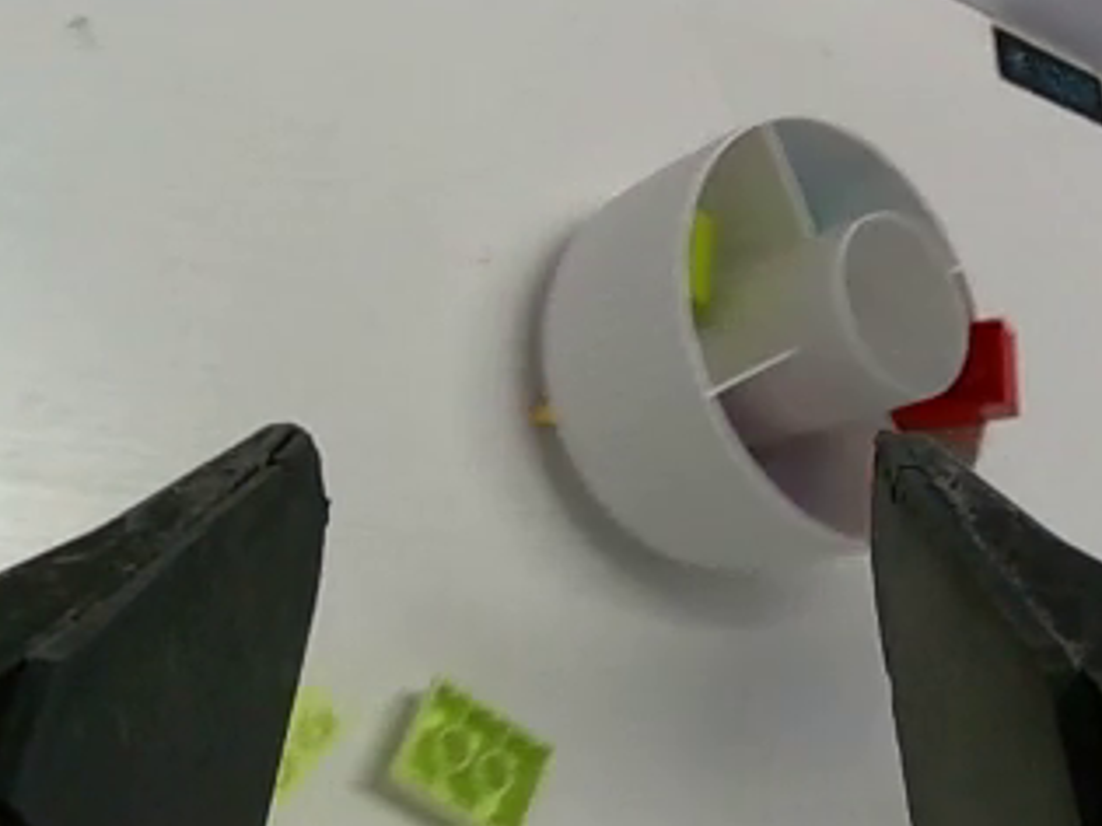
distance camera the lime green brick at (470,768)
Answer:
approx. 40.8 cm
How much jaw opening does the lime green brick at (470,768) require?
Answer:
approx. 3.4 cm
